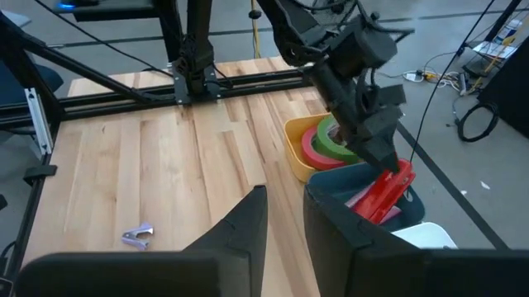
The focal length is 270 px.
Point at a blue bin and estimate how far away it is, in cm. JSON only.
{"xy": [339, 182], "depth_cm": 57.2}
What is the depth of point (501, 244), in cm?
142.5
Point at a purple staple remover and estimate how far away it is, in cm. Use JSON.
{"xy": [129, 238], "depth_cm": 49.5}
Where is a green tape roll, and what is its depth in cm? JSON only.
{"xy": [327, 148], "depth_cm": 57.5}
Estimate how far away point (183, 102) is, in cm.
73.4
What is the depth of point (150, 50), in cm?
250.5
